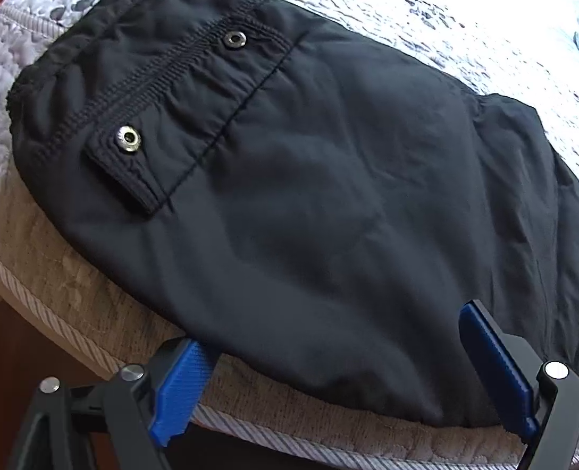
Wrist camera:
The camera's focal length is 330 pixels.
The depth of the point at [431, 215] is 15.6 cm.
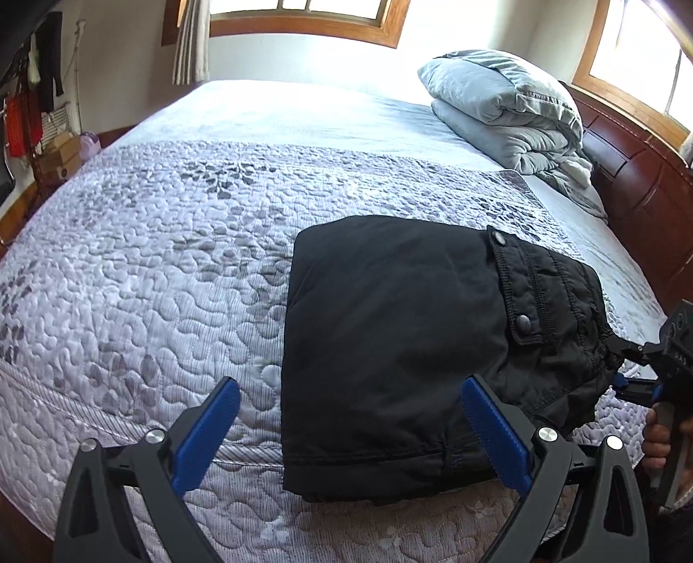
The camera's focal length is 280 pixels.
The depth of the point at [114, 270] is 25.3 cm.
